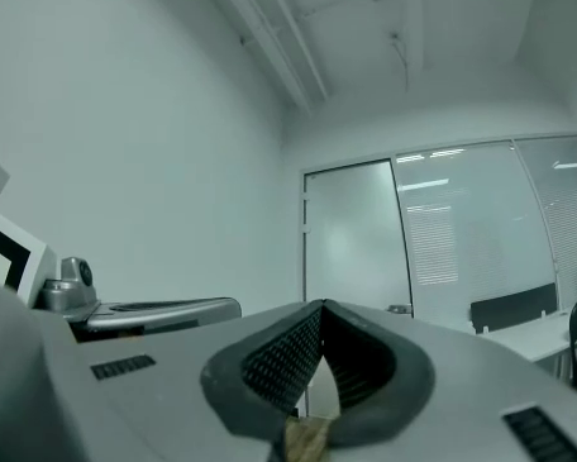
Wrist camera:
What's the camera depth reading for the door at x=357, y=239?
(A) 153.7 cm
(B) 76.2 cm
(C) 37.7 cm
A
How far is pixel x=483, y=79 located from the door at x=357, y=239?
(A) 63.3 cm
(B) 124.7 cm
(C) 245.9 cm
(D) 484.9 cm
C
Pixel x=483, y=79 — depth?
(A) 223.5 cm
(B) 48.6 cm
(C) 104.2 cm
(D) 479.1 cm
C
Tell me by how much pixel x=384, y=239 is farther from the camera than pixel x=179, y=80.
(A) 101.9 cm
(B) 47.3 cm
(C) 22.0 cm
B
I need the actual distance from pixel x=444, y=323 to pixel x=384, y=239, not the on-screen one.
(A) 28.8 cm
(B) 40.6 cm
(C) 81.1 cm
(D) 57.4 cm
C
